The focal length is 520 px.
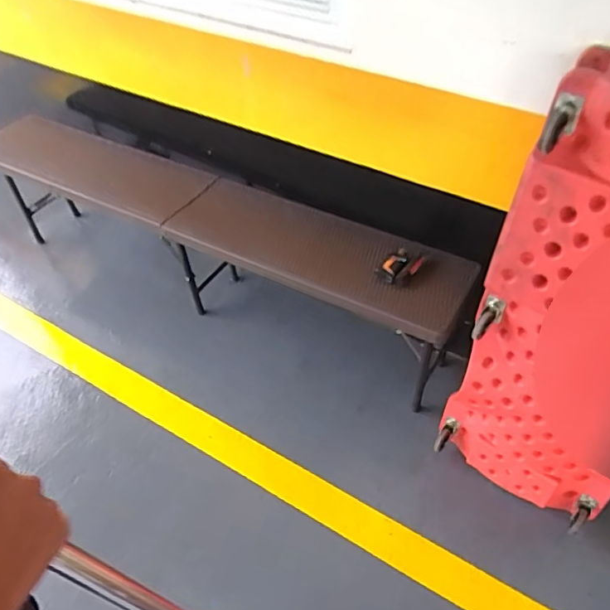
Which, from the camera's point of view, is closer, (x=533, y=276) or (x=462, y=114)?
(x=533, y=276)

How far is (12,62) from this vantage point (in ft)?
7.188

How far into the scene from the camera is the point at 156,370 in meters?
1.918

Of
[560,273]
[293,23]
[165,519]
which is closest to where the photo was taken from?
[560,273]

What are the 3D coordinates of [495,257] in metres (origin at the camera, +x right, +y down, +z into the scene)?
(0.417, -0.103, 1.122)

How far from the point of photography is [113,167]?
1.857 m

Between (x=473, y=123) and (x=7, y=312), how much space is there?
177.0cm

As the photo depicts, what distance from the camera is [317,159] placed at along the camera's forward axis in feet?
5.005

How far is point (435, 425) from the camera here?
153.8 centimetres

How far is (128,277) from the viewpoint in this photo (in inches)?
84.84

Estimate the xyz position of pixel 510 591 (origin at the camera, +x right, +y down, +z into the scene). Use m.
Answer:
(0.520, 0.724, 1.228)

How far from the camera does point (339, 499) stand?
1.424 m

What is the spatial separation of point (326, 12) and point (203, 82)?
462 mm

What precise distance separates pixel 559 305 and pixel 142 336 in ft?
4.935

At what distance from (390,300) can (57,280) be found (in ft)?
4.961

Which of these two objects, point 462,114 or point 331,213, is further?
point 331,213

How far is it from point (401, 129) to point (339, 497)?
0.999 metres

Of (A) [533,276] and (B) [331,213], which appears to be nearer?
(A) [533,276]

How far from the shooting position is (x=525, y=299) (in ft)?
3.741

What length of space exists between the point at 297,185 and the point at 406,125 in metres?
0.450

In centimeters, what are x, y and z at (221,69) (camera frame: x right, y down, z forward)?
(-23.0, -66.0, 155.2)

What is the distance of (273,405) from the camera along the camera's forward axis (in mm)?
1711

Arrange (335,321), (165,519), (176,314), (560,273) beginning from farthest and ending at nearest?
(176,314), (335,321), (165,519), (560,273)
